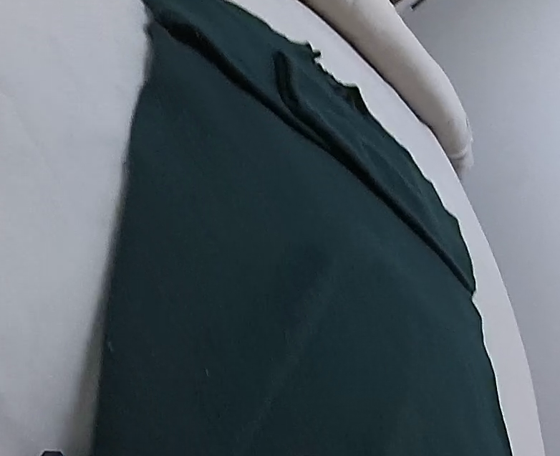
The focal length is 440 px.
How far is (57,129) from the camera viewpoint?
0.162m

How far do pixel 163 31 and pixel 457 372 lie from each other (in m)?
0.350

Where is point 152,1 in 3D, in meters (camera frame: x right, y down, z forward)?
(-0.083, -0.181, 0.298)

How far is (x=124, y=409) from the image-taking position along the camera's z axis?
0.375 feet

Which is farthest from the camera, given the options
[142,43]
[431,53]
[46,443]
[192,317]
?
[431,53]

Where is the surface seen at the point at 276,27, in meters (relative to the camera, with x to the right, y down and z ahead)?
(0.010, -0.273, 0.553)

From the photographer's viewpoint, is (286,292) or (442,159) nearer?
(286,292)

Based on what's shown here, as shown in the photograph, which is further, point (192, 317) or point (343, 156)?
point (343, 156)

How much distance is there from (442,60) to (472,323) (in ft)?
7.661

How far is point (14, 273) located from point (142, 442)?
65 mm

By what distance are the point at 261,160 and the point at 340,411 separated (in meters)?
0.149

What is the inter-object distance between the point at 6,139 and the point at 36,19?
10.3 cm

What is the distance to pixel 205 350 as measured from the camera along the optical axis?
0.488ft

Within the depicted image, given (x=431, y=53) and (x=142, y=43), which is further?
(x=431, y=53)

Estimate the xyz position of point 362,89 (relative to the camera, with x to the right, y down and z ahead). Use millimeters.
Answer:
(146, -237, 714)

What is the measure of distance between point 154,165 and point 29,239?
0.075 meters

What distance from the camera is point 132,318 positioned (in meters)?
0.135

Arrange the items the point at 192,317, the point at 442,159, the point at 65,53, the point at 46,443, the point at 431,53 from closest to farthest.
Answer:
the point at 46,443 → the point at 192,317 → the point at 65,53 → the point at 442,159 → the point at 431,53

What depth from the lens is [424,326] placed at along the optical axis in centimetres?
32.8

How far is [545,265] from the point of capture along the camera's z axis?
1.480 metres

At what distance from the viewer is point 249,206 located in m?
0.223

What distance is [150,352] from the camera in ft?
0.434

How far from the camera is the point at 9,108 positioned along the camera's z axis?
0.486 ft
